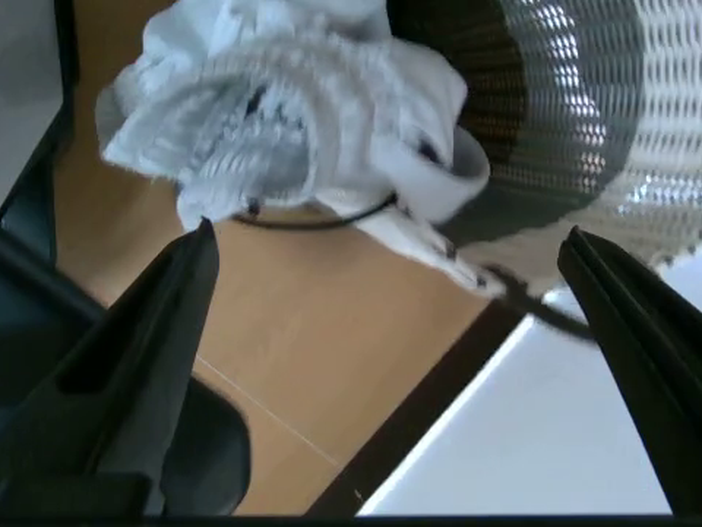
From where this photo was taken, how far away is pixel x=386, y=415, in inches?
Maybe 32.5 in.

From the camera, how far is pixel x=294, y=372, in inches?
The camera is 28.8 in from pixel x=294, y=372.

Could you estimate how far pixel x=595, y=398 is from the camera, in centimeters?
Approximately 68.7 cm.

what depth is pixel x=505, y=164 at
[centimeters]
Somewhere near 64.7 cm.

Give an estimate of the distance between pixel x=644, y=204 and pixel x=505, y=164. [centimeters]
I get 19.6 cm.

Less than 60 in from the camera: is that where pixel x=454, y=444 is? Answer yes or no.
yes

